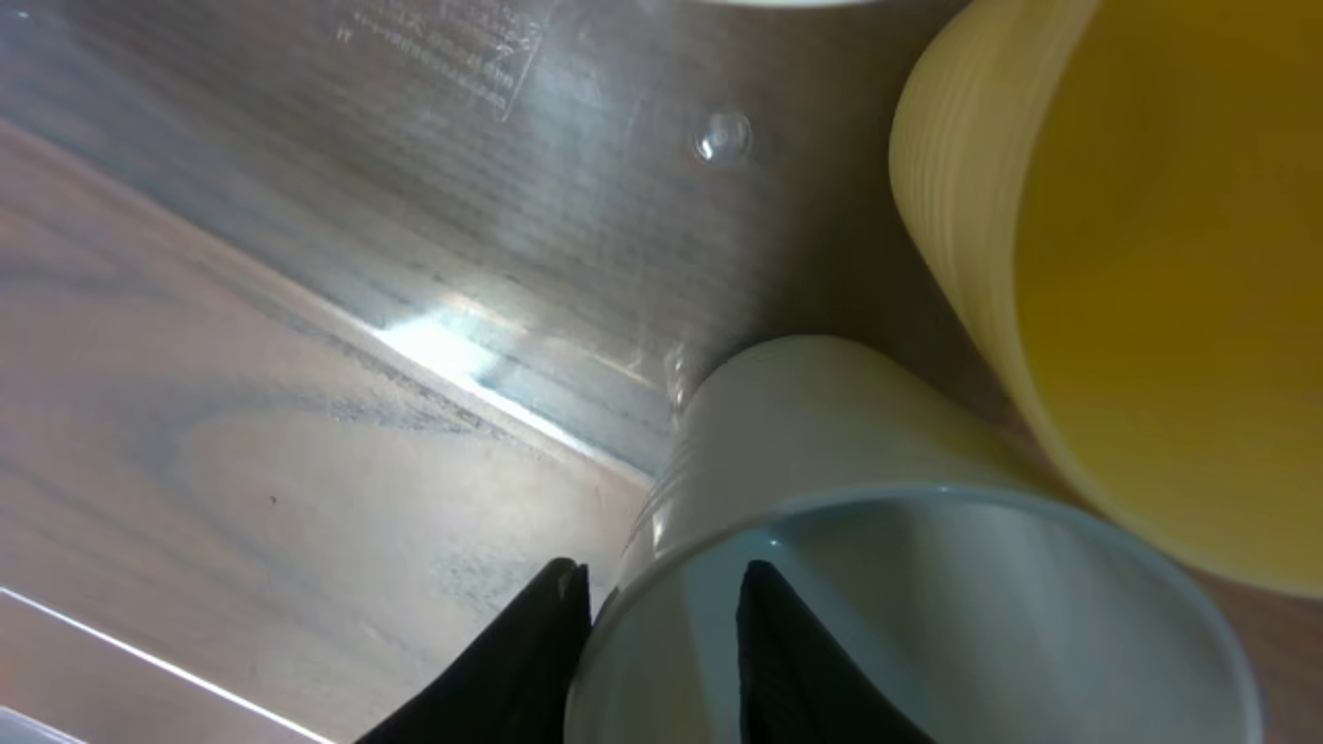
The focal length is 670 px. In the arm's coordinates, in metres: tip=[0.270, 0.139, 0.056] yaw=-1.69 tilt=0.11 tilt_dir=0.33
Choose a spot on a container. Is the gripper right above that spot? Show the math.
Container: at (1109, 133)
Spot straight below the gripper: (670, 420)
Gap right in the picture ≈ 0.086 m
Gap up in the picture ≈ 0.065 m
Picture right, in the arm's axes = (cos(yaw), sin(yaw)) = (cos(-1.69), sin(-1.69)) = (-0.119, -0.993)
Picture up, in the arm's axes = (-sin(yaw), cos(yaw)) = (0.993, -0.119)
Move = gap right × picture right + gap up × picture up = 0.086 × (-0.119, -0.993) + 0.065 × (0.993, -0.119) = (0.054, -0.093) m
Goal = tip + move = (0.270, 0.139) + (0.054, -0.093) = (0.324, 0.046) m
Length of the move = √(0.054² + (-0.093)²) = 0.108 m
Lined up (within 0.02 m)? 0.108 ≥ 0.02, so no
